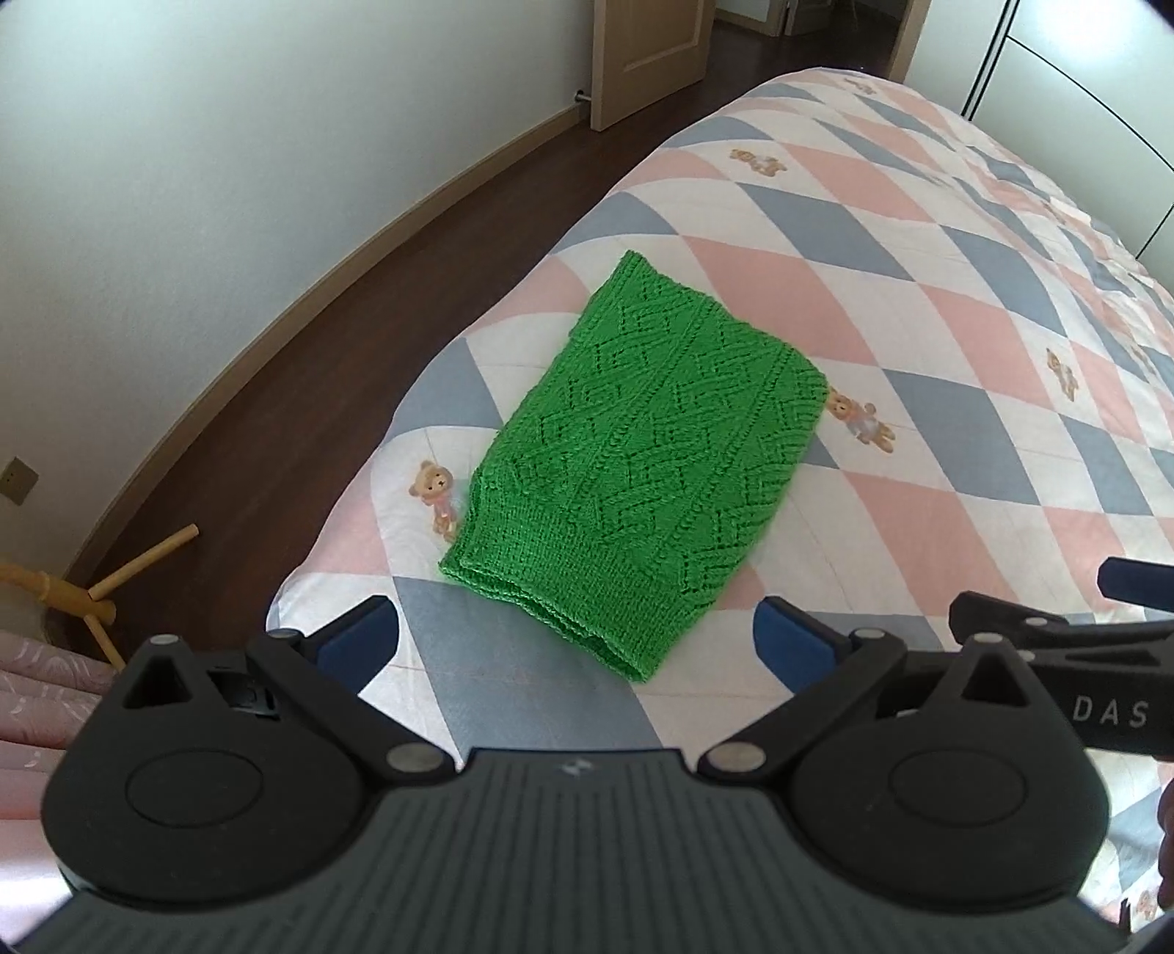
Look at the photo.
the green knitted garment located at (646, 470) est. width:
18.4 cm.
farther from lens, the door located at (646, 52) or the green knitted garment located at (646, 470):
The door.
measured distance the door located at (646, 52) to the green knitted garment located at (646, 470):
180.3 cm.
